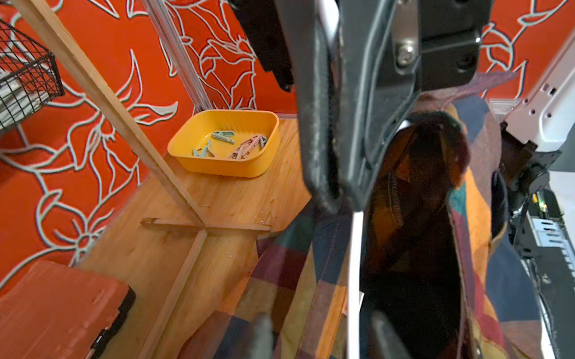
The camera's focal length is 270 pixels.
1. Which is farther from the spot the photo was taken from, the spot at 359,121 or the spot at 191,192?
the spot at 191,192
2. The spot at 46,193 is how far from the camera in centimetres?
54.8 centimeters
3. How much distance lies between the spot at 307,173 and the spot at 191,192, point to point in centimetres?
60.9 centimeters
